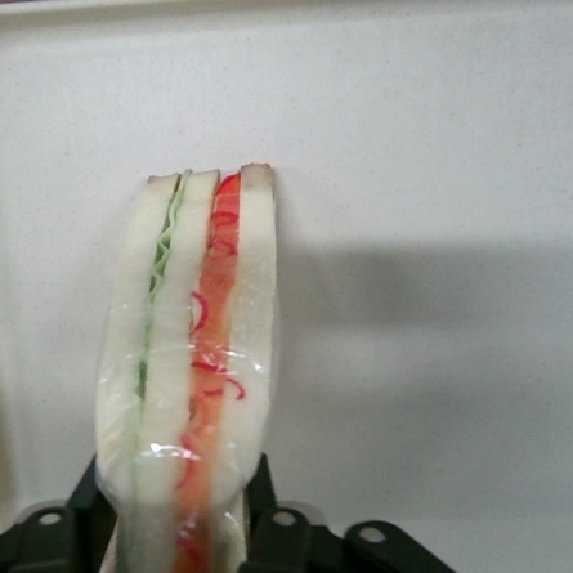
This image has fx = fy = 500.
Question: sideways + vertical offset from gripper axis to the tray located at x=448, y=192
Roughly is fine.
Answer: 4 inches to the right, then 4 inches up

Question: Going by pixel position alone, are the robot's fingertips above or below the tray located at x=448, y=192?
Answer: below

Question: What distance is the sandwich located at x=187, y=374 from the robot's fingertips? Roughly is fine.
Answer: 2 inches

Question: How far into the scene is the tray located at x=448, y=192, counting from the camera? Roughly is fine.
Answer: 7 inches

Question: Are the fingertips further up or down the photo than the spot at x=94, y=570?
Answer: up

